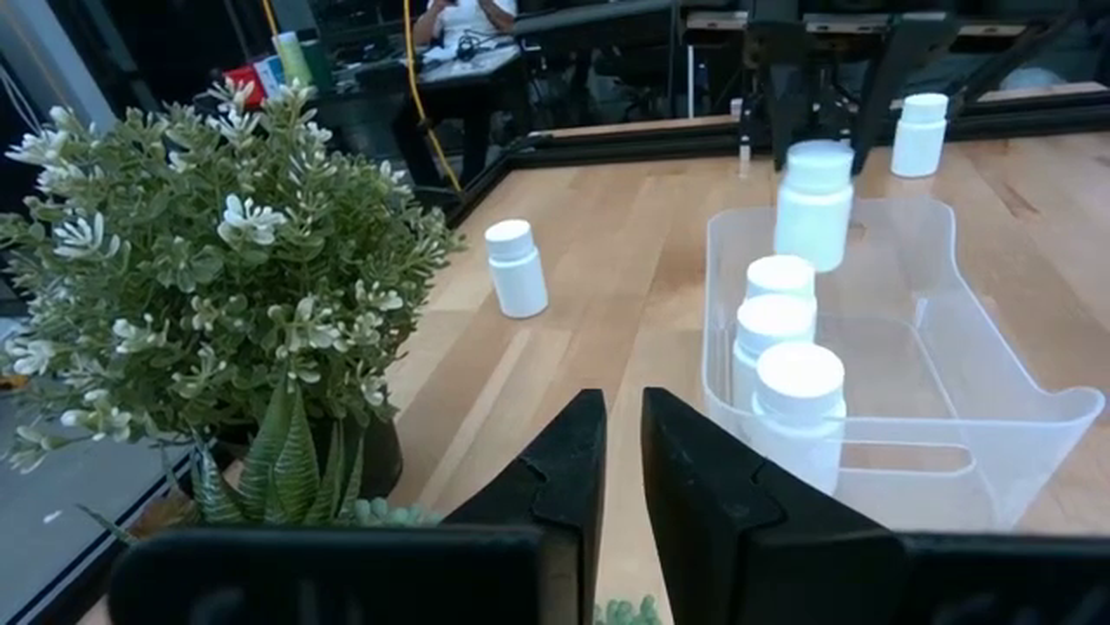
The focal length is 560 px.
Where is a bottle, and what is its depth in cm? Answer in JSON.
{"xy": [510, 245], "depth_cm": 43.3}
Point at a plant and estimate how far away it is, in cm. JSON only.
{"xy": [229, 254], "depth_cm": 21.4}
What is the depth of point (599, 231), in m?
0.580
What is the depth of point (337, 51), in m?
2.583
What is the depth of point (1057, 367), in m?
0.324
